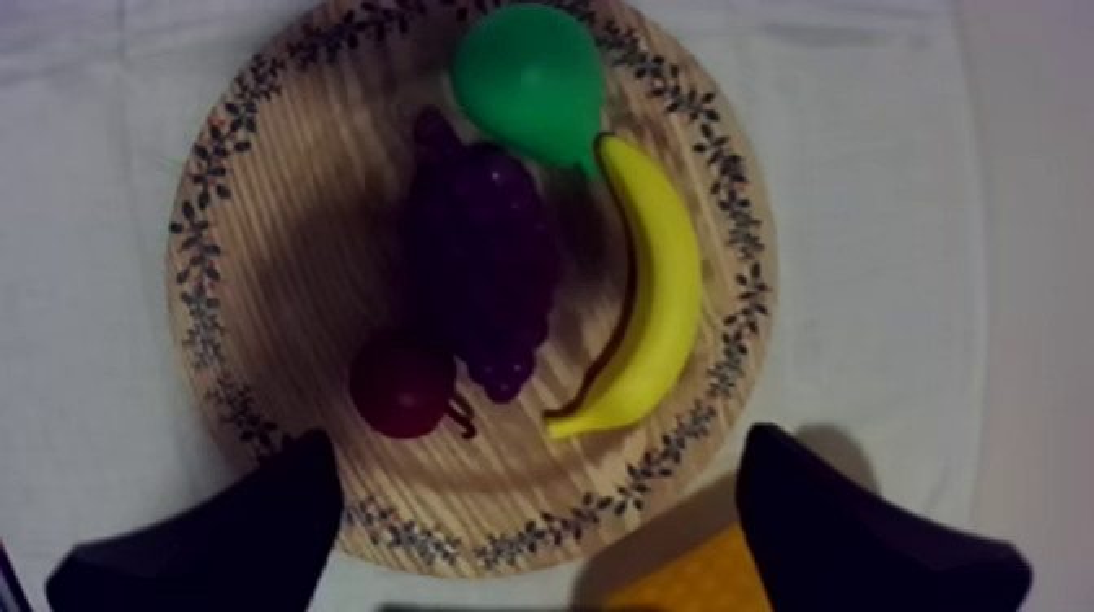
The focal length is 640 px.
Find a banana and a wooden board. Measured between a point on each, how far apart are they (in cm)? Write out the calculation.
Banana: pixel (660, 293), depth: about 29.0 cm
Wooden board: pixel (212, 244), depth: about 25.2 cm
Gap in the image plane: about 20.3 cm
Depth gap = 29.0 - 25.2 = 3.8 cm
Straight-line distance = sqrt(gap in the image plane^2 + depth gap^2) = sqrt(20.3^2 + 3.8^2) = 20.7 cm
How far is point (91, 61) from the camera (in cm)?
22.6
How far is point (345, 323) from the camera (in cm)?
27.9
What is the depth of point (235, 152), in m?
0.251
